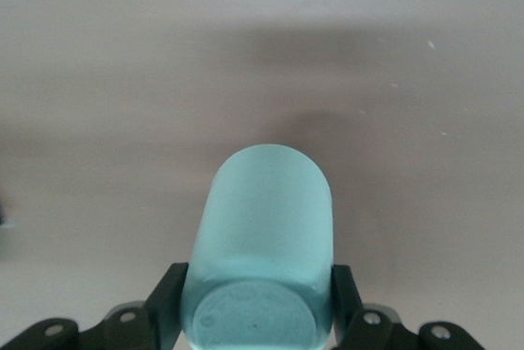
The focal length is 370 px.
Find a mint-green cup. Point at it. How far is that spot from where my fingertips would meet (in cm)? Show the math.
Where the fingertips would meet: at (262, 282), depth ≈ 16.4 cm
Mint-green cup: at (258, 315), depth ≈ 12.7 cm
Ahead = object depth - fingertip depth = 12.7 - 16.4 = -3.7 cm
Right of the fingertips ≈ 0.1 cm
Down from the fingertips ≈ -0.2 cm
Straight-line distance = sqrt(ahead^2 + right^2 + down^2) = sqrt((-3.7)^2 + 0.1^2 + (-0.2)^2) = 3.7 cm
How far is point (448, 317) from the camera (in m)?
0.413
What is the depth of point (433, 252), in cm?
37.7
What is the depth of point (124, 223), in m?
0.383
